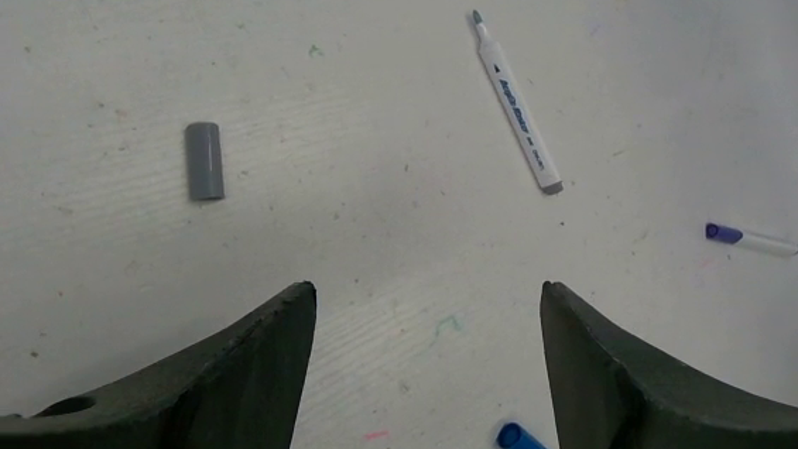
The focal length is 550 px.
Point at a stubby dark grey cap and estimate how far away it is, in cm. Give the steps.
Pixel: (202, 136)
Edge pixels: (201, 122), (207, 200)
Size in the image = √((207 − 201)² + (200 − 122)²) = 78 px
Physical size ≈ 3.1 cm
Depth = focal length × physical size / size in the image = 550 × 3.1 / 78 = 21.9 cm
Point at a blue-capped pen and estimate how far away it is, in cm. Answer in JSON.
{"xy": [513, 439], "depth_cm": 28.1}
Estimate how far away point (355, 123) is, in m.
0.260
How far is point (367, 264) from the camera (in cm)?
25.7
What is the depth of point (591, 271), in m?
0.338
